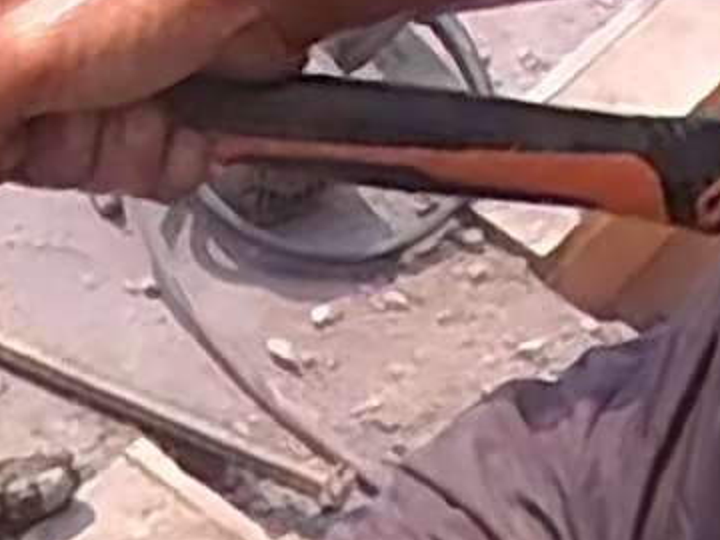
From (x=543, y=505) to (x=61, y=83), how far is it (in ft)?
0.60

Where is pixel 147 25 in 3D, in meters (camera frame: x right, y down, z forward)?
(-0.059, -0.068, 0.421)

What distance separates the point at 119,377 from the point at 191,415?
0.116 ft

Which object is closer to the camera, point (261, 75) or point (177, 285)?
point (261, 75)

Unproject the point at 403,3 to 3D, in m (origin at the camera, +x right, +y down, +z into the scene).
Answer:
(0.013, -0.079, 0.460)

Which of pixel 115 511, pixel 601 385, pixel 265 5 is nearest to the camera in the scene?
pixel 265 5

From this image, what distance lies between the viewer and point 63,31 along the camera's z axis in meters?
0.41

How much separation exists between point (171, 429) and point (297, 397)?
0.06 metres

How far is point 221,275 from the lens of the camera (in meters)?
0.70

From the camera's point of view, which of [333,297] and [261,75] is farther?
[333,297]

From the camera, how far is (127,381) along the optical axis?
648 mm

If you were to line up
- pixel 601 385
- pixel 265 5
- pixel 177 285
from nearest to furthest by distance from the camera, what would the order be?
pixel 265 5 → pixel 601 385 → pixel 177 285

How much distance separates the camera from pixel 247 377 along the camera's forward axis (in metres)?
0.67

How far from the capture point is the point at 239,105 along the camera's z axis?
0.46m

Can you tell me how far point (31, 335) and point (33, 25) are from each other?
0.26 m

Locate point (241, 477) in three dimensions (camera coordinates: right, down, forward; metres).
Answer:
(-0.049, 0.086, 0.640)

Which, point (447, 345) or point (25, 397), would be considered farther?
point (447, 345)

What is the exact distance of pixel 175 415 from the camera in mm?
642

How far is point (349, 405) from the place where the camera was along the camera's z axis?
674mm

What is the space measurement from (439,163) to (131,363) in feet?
0.75

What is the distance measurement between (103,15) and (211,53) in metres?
0.04

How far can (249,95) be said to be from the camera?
17.92 inches

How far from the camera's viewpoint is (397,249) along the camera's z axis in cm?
73.0
